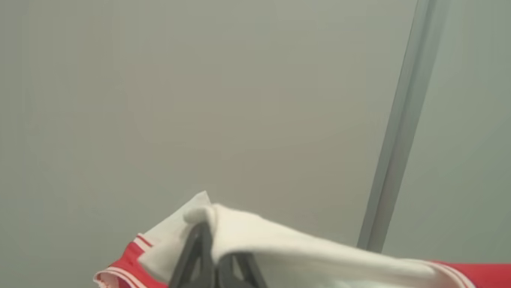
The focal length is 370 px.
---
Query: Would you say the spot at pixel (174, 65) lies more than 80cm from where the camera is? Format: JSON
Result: {"answer": false}
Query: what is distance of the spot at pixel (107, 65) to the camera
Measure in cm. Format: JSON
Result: {"answer_cm": 50.6}
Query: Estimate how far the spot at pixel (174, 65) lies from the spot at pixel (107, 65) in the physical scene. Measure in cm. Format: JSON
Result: {"answer_cm": 9.1}
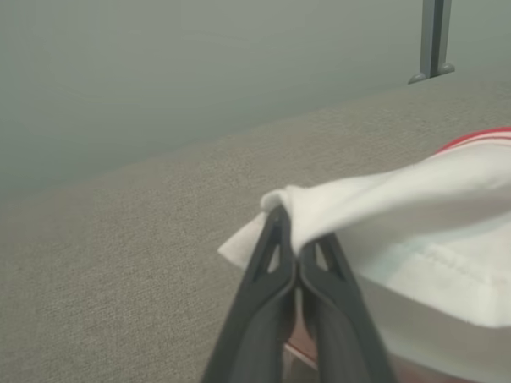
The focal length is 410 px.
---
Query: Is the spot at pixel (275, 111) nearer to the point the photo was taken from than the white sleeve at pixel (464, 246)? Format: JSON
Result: {"answer": false}
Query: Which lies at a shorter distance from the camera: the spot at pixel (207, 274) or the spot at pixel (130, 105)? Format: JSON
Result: {"answer": "spot at pixel (207, 274)"}
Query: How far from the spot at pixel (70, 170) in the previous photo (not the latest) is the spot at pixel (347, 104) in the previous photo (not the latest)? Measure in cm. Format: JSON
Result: {"answer_cm": 43.2}
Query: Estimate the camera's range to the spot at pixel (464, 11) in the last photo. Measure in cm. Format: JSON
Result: {"answer_cm": 75.7}
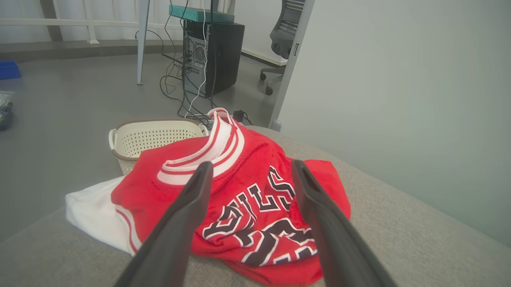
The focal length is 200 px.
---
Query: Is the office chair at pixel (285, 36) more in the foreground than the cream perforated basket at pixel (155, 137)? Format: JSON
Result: {"answer": false}
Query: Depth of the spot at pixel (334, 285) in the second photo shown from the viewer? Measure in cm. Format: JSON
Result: {"answer_cm": 7.6}
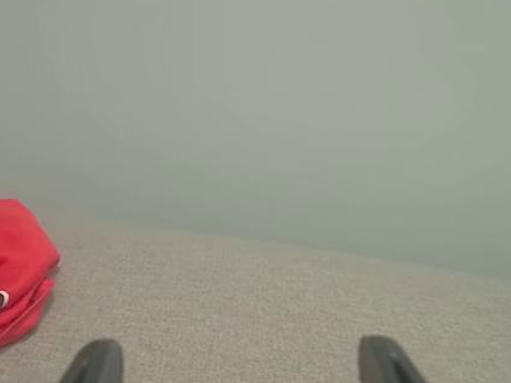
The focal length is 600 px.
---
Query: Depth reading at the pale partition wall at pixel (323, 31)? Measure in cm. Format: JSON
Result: {"answer_cm": 74.1}
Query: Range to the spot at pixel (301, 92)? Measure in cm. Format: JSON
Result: {"answer_cm": 76.2}
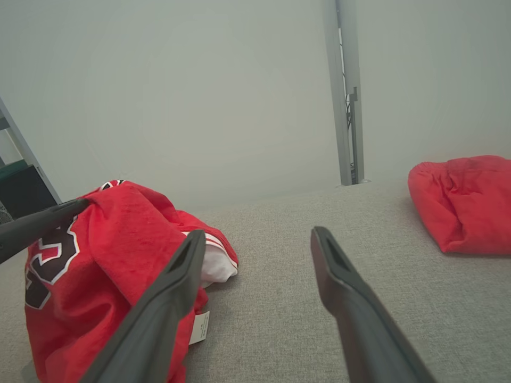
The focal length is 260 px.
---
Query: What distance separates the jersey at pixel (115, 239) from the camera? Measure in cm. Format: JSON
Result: {"answer_cm": 18.6}
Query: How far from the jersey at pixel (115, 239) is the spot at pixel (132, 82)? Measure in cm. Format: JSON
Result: {"answer_cm": 67.1}
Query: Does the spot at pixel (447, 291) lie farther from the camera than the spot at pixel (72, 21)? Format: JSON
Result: {"answer": false}
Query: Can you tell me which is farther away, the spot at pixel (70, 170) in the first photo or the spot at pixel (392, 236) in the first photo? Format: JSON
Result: {"answer": "spot at pixel (392, 236) in the first photo"}
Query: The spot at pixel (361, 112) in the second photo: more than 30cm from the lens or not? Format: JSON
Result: {"answer": true}
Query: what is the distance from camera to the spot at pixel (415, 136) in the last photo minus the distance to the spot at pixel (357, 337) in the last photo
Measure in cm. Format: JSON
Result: {"answer_cm": 64.8}
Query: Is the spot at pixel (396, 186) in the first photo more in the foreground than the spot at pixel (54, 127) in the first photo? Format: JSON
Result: {"answer": false}
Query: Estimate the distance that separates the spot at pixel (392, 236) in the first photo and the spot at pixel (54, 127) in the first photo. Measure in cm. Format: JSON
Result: {"answer_cm": 56.5}
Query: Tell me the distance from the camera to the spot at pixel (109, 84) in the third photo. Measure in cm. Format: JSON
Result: {"answer_cm": 136.4}
